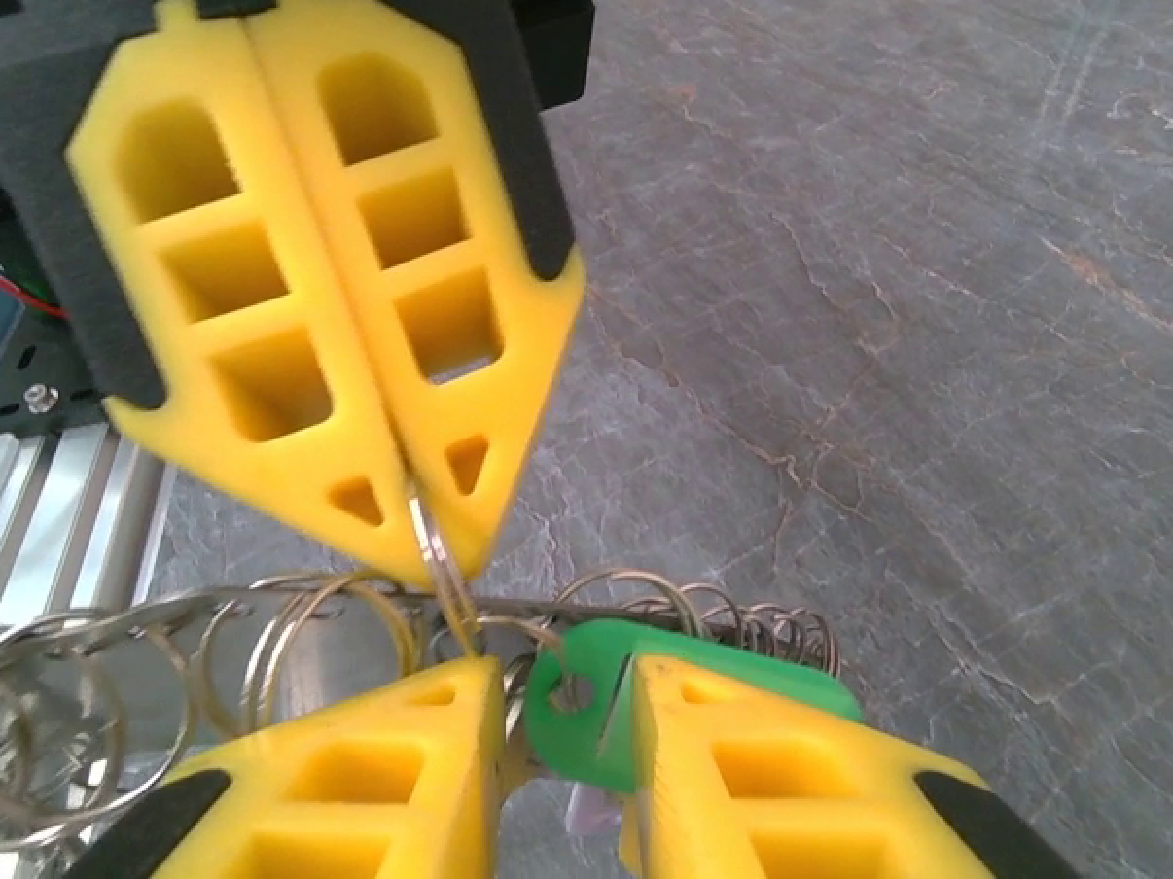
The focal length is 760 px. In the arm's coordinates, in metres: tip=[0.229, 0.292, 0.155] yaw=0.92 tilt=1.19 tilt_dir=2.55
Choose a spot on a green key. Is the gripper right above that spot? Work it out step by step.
Green key: pixel (580, 722)
Spot straight below the gripper: (571, 694)
Error right in the image ≈ 0.000 m
Error up in the image ≈ -0.002 m
Image right, in the arm's axes = (cos(yaw), sin(yaw)) = (cos(0.92), sin(0.92)) = (0.606, 0.796)
Image up, in the arm's axes = (-sin(yaw), cos(yaw)) = (-0.796, 0.606)
Move = error right · image right + error up · image up = 0.000 · (0.606, 0.796) + (-0.002) · (-0.796, 0.606) = (0.002, -0.001) m
Goal = tip + move = (0.229, 0.292) + (0.002, -0.001) = (0.231, 0.291) m
Distance to move = √(0.002² + (-0.001)²) = 0.002 m
Lined up (within 0.02 m)? 0.002 < 0.02, so yes
